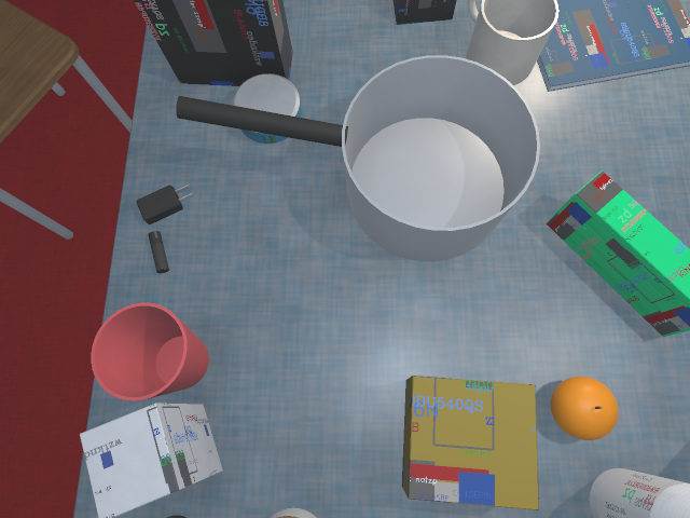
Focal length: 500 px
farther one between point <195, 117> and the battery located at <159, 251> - the battery located at <159, 251>
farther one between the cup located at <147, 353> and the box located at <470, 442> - the cup
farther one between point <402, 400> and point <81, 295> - point <81, 295>
